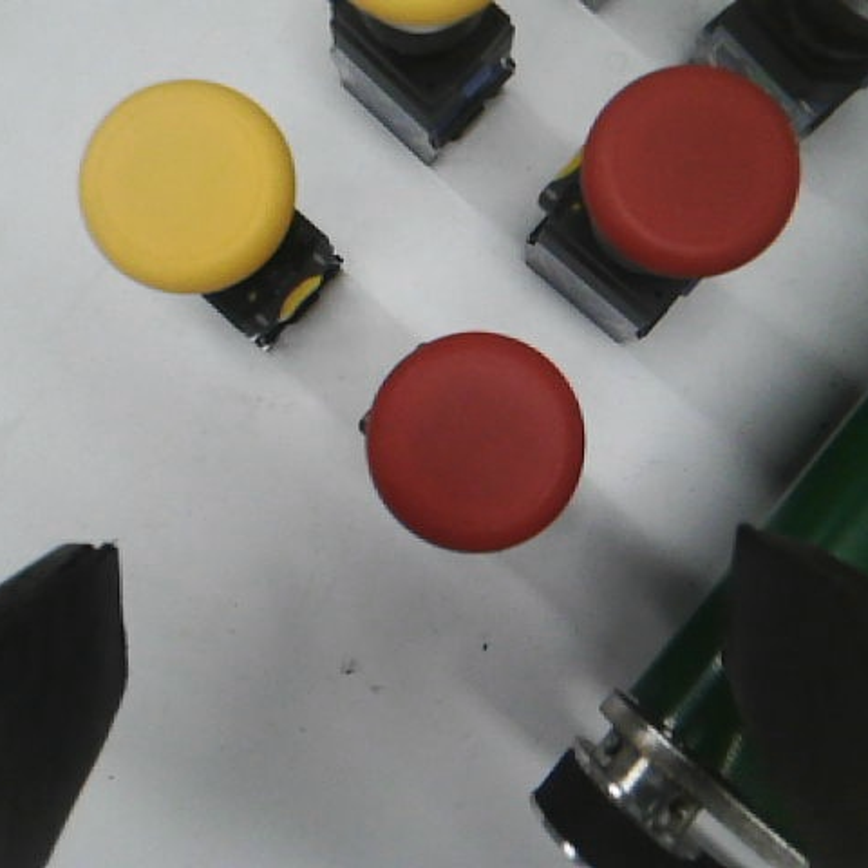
> need to line up on the red button at <472, 424>, how much each way
(Unit: inches) Use signs: + is right and down.
(0.4, -0.5)
> In gripper-forward terms, how far away is the red button at <472, 424> from the tips? (Unit: inches)
1.8
